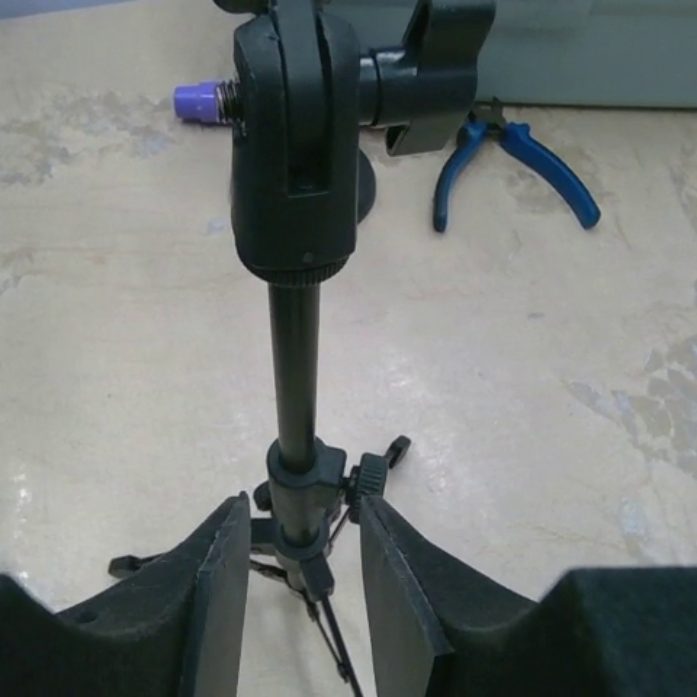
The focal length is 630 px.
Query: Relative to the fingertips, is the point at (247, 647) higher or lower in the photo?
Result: Lower.
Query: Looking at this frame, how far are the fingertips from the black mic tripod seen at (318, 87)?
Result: 10 cm.
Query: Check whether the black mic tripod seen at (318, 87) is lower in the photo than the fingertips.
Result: No.
